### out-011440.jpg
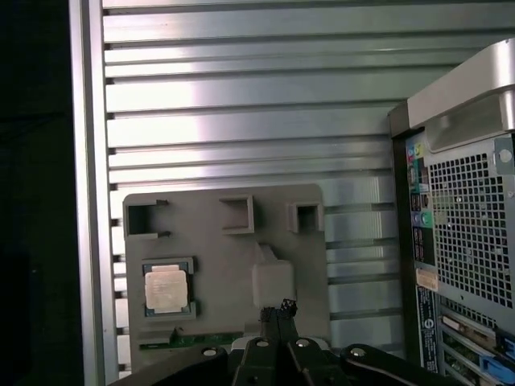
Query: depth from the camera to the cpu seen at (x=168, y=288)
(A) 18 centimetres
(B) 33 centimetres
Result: B
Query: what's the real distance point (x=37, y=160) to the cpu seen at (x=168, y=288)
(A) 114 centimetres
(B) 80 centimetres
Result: A
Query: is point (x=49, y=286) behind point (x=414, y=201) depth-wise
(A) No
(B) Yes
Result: B
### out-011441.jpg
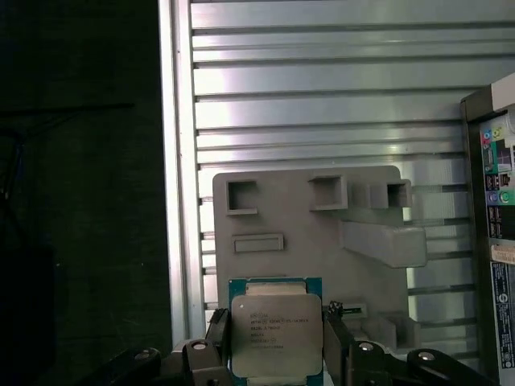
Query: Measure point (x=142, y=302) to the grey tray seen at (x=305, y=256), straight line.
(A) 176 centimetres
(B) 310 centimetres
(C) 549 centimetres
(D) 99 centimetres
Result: D
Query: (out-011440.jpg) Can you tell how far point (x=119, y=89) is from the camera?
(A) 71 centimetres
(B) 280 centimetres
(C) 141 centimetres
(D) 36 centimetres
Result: D
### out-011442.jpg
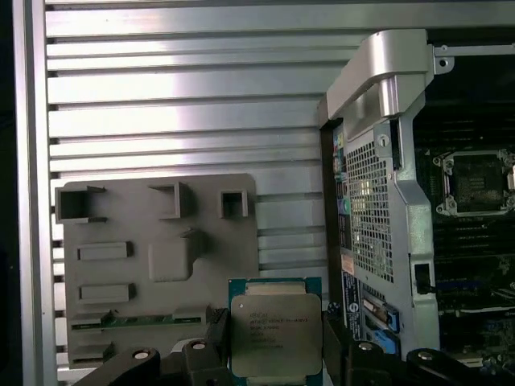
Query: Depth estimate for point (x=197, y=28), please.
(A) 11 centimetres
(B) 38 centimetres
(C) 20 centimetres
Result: B
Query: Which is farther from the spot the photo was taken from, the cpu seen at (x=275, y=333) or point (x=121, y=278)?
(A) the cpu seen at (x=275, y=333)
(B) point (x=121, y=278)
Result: B
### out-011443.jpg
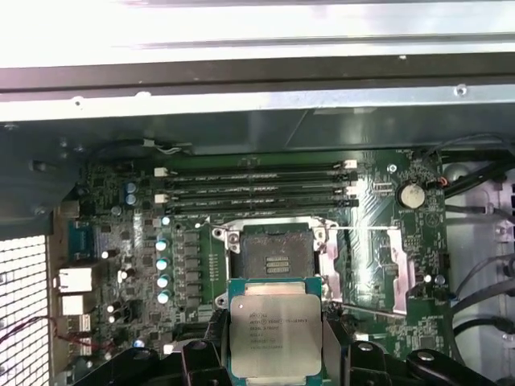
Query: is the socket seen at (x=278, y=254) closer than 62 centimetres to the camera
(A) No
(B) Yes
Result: B
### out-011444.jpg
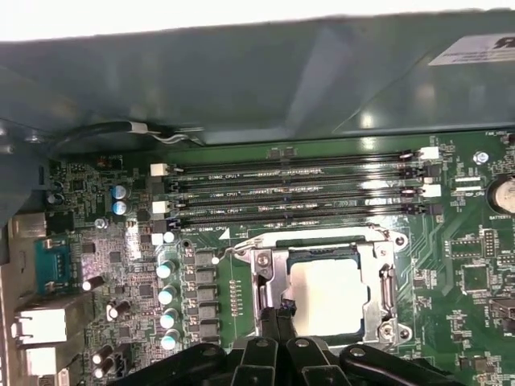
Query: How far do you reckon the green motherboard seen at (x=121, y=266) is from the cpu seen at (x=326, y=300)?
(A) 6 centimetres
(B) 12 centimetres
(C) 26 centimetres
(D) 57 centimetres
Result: B
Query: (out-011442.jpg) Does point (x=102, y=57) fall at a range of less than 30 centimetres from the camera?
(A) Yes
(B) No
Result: B
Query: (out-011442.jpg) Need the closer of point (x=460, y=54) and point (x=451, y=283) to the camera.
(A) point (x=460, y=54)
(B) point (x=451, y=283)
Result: A
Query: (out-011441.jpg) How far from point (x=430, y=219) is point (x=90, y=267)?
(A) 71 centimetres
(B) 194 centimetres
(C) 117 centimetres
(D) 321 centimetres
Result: C
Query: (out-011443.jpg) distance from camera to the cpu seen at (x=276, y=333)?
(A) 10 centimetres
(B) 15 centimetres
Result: B
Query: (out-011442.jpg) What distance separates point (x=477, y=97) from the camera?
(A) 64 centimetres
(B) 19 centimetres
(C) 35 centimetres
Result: C
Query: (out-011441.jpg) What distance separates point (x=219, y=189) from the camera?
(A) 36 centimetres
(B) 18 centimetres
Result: A
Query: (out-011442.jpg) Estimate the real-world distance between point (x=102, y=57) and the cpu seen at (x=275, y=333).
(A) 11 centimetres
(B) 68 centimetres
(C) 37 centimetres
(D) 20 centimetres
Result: C
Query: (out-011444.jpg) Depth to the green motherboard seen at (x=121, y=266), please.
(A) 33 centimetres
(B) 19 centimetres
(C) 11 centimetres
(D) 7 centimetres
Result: B
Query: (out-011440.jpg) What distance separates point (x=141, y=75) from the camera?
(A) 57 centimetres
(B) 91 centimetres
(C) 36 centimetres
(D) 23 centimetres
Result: C
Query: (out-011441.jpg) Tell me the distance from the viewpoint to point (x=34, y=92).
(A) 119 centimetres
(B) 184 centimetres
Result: A
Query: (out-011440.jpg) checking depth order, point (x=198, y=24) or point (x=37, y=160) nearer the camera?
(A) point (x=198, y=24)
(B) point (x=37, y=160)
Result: A
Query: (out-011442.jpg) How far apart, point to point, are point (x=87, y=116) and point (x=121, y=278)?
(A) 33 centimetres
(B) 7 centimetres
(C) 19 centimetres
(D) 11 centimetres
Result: C
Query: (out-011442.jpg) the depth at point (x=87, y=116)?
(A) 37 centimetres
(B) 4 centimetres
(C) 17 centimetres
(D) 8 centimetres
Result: A
